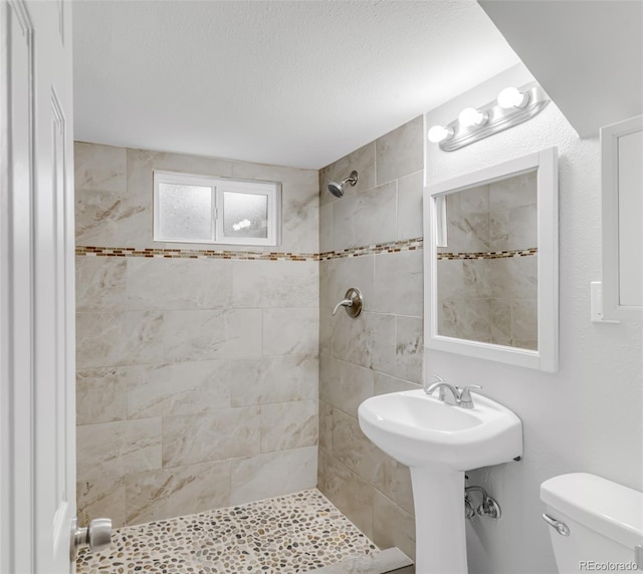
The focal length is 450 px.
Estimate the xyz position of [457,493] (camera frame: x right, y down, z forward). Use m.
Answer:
(0.54, 0.82, 1.77)

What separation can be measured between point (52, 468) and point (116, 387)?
226 cm

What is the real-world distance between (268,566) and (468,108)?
2466 millimetres

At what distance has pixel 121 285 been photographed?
2707 mm

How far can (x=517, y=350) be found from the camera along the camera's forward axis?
66.8 inches

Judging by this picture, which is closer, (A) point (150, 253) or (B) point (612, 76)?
(B) point (612, 76)

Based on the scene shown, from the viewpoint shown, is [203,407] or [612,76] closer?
[612,76]

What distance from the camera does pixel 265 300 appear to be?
3088 mm

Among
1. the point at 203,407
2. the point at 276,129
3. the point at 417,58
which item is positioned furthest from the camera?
the point at 203,407

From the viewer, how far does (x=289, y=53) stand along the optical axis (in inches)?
65.5

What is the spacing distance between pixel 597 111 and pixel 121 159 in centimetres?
249

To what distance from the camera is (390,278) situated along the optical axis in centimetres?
247

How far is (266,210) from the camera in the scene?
321cm

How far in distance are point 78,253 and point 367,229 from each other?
1700 mm

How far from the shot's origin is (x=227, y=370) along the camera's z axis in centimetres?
299

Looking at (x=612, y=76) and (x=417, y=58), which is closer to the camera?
(x=612, y=76)

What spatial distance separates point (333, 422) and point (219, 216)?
5.31 feet

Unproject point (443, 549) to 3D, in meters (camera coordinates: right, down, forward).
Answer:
(0.49, 1.05, 1.79)

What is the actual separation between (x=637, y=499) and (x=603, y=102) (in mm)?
1123

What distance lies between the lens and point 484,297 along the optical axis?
1877 mm

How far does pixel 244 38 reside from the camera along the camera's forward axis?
156 centimetres

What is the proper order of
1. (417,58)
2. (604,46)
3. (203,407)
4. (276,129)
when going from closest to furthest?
(604,46) → (417,58) → (276,129) → (203,407)

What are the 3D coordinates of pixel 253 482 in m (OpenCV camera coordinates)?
(-0.47, 1.34, 3.07)
